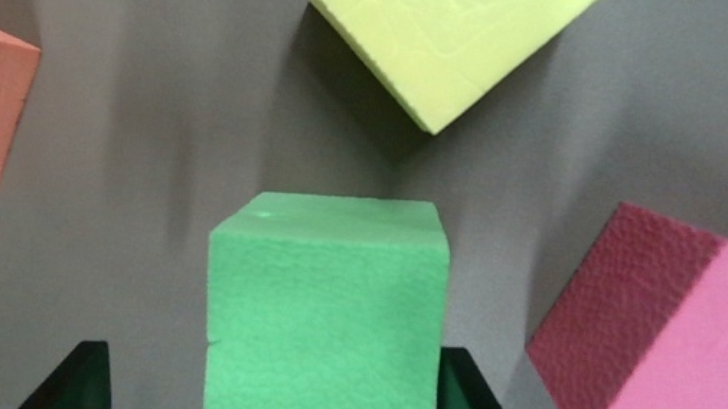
Q: Answer false or true: the green block at pixel [323, 333] is to the left of the red block at pixel [666, 347].
A: True
Q: Suppose something hits the green block at pixel [323, 333] on the side next to the red block at pixel [666, 347]. Does the green block at pixel [323, 333] move left or right in the image?
A: Left
